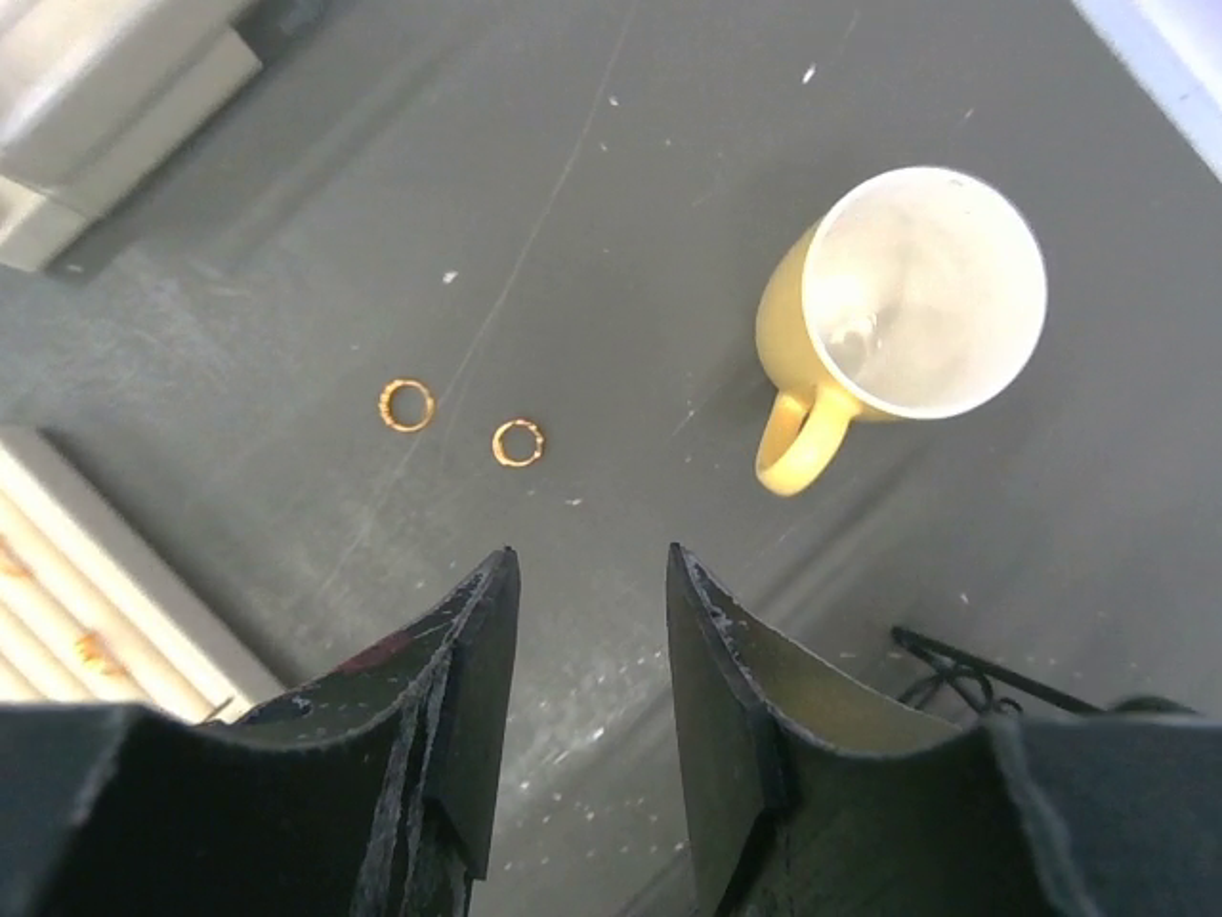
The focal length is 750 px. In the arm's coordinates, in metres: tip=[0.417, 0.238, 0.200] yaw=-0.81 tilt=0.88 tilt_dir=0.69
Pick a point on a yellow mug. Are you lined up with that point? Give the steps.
Yellow mug: pixel (902, 314)
Going straight down, the gripper lands at: (563, 513)
Offset right in the image ≈ 0.141 m
Offset up in the image ≈ 0.086 m
Image right, in the arm's axes = (cos(yaw), sin(yaw)) = (cos(-0.81), sin(-0.81)) = (0.689, -0.724)
Image up, in the arm's axes = (-sin(yaw), cos(yaw)) = (0.724, 0.689)
Move = offset right · image right + offset up · image up = 0.141 · (0.689, -0.724) + 0.086 · (0.724, 0.689) = (0.159, -0.043) m
Goal = tip + move = (0.417, 0.238) + (0.159, -0.043) = (0.576, 0.195) m
Length of the move = √(0.159² + (-0.043)²) = 0.165 m
Lined up (within 0.02 m)? 0.165 ≥ 0.02, so no
